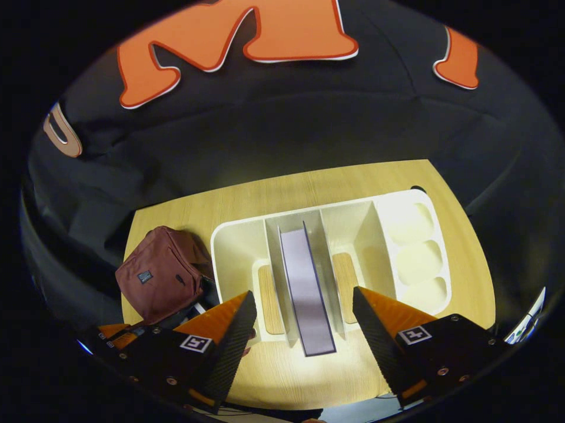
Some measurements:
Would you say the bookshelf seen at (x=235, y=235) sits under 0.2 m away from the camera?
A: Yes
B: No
B
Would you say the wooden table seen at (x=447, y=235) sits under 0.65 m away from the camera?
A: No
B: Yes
B
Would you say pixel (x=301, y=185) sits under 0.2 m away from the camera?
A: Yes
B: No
B
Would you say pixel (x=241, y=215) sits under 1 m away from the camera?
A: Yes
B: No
A
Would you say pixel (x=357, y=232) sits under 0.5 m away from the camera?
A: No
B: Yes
B
